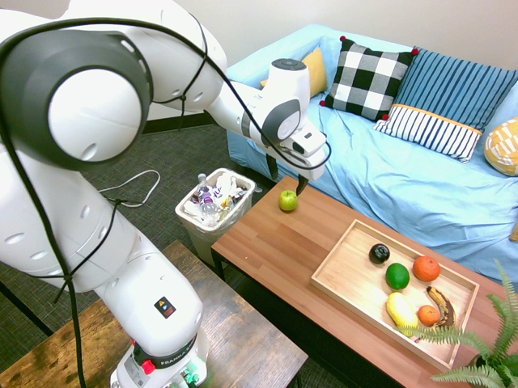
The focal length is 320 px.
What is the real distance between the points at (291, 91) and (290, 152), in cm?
18.0
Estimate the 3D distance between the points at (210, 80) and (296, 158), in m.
0.40
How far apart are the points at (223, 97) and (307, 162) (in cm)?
34.3
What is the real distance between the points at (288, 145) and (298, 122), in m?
0.09
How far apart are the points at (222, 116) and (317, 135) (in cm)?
21.6
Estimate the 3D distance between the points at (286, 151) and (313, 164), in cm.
8.5
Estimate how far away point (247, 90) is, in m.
0.62
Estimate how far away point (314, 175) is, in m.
0.74
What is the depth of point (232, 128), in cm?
64.8
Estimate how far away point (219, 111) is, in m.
0.63
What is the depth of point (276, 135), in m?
0.60
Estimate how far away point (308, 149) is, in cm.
68.7
